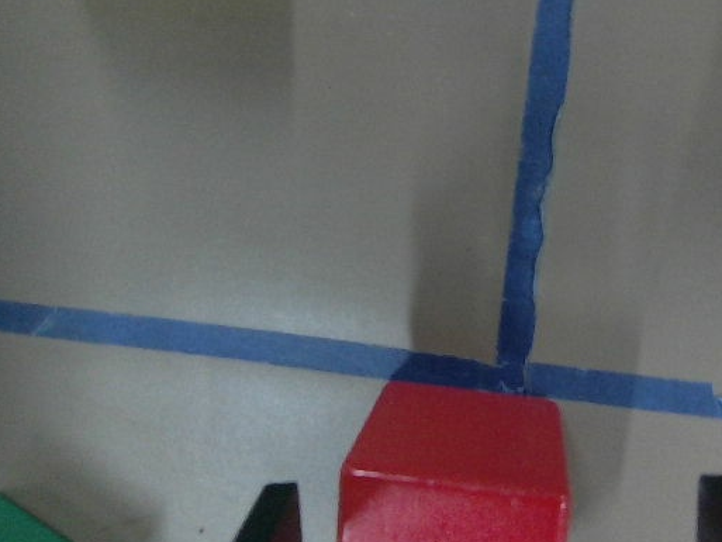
- the red block at column 453, row 479 sideways correction (m): left: 0.010
